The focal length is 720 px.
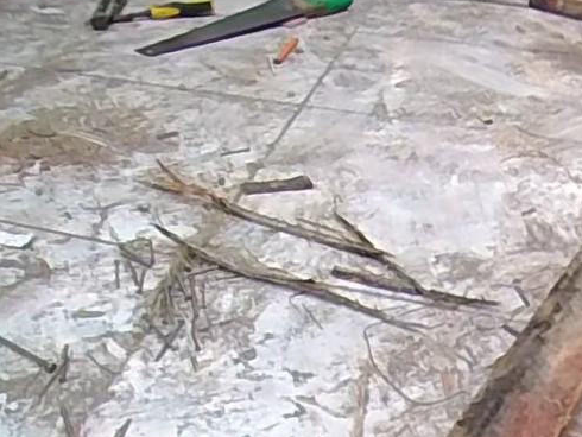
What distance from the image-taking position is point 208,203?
70.3 centimetres

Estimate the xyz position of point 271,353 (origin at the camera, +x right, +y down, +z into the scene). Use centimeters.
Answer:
(-1.4, 9.8, 53.1)

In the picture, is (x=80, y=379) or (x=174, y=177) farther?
(x=174, y=177)

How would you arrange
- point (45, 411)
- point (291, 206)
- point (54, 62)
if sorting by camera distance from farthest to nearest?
point (54, 62) → point (291, 206) → point (45, 411)

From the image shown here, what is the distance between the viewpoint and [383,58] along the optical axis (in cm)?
114.5

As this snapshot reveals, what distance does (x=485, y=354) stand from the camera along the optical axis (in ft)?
1.794

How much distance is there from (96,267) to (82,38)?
0.547 meters

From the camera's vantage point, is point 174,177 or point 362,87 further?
point 362,87

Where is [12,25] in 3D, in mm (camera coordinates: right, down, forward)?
(-411, -285, 1051)

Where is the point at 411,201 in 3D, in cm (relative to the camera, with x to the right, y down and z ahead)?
(12.3, -1.8, 74.5)

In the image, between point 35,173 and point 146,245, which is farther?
point 35,173

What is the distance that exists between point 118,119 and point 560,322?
543 mm

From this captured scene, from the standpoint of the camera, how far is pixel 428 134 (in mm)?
899

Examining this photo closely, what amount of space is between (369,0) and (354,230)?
2.855 feet

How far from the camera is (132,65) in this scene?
982mm

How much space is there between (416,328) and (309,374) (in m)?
0.104

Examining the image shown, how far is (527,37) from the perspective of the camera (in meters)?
1.310

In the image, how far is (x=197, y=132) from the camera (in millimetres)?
838

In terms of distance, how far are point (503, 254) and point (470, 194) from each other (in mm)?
115

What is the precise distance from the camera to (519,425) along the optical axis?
439mm

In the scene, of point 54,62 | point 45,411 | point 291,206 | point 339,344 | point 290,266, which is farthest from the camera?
point 54,62

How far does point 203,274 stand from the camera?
0.603 m

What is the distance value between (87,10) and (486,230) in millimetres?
741
